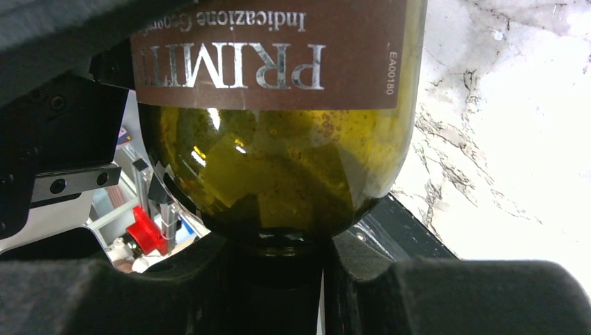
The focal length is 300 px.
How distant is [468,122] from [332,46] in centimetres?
17.9

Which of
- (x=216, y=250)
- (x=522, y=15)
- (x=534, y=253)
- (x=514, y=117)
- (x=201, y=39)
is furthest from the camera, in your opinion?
(x=534, y=253)

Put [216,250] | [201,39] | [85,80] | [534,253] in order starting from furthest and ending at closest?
[534,253]
[85,80]
[216,250]
[201,39]

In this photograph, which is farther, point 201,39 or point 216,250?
point 216,250

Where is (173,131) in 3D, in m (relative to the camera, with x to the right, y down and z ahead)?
(-0.030, -0.009, 0.074)

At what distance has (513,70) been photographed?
17.6 cm

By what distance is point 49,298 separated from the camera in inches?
1.23

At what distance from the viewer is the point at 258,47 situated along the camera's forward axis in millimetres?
65

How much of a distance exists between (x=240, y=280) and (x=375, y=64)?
73mm

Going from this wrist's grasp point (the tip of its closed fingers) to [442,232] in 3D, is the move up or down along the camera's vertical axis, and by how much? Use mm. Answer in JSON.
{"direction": "down", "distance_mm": 38}

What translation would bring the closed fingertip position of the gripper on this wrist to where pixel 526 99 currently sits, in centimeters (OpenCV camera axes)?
(14.3, -6.1, 3.0)

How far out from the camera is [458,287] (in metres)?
0.032

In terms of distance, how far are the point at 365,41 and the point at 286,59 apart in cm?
1.9

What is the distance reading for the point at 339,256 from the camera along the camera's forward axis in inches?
3.21

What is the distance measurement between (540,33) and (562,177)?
91 millimetres

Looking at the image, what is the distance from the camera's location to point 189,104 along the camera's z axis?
0.070 m

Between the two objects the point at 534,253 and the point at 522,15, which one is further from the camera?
the point at 534,253

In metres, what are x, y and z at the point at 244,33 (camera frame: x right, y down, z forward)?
(-0.011, -0.029, 0.063)

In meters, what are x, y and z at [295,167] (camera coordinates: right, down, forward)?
(0.000, -0.001, 0.074)

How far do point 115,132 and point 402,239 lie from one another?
0.272 m

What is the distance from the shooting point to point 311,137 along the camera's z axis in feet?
0.235

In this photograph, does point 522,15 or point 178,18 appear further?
point 522,15

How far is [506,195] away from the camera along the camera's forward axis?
0.713ft

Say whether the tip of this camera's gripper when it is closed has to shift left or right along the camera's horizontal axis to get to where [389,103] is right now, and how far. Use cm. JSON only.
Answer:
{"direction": "right", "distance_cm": 2.9}

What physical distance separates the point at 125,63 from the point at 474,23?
0.186 meters

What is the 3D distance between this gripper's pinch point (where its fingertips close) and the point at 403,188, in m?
0.162

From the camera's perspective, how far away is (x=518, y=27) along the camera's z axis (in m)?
0.165
